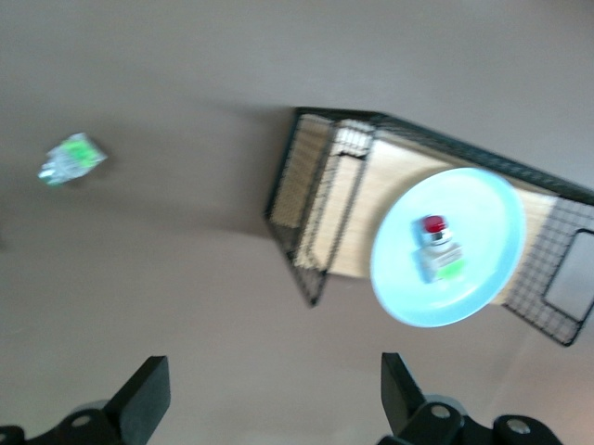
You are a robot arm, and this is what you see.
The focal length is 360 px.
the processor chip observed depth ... Not found
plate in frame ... Yes
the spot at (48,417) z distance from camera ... 53.8 cm
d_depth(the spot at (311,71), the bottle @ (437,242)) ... 10.0 cm
